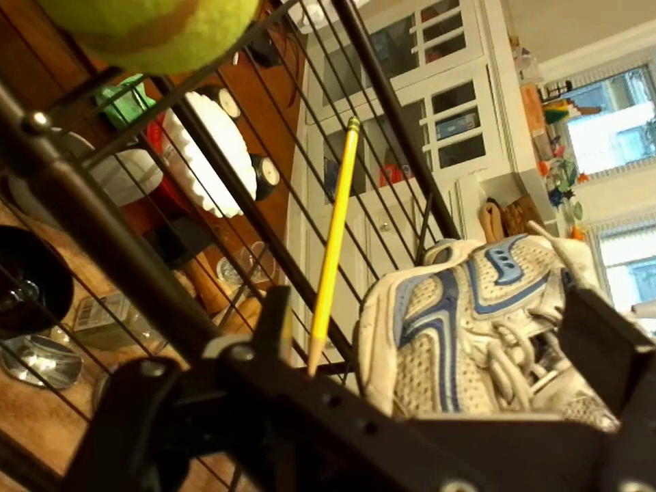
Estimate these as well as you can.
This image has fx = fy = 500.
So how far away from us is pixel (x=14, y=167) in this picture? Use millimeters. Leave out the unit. 126
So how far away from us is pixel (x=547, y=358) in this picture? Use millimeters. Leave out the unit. 265
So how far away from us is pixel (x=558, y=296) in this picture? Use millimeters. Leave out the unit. 286
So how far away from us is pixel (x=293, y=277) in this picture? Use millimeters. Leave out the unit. 542
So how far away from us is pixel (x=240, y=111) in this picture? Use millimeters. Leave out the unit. 685
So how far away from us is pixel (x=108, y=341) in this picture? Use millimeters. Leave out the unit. 449
